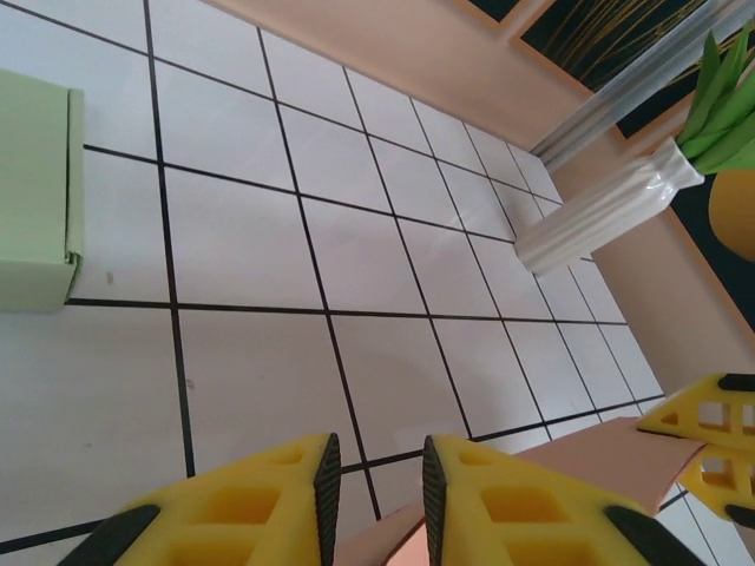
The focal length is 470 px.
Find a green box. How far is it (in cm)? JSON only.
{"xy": [40, 112], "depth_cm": 21.1}
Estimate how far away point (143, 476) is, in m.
0.20
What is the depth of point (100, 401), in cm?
20.6
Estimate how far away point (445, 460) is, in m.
0.08
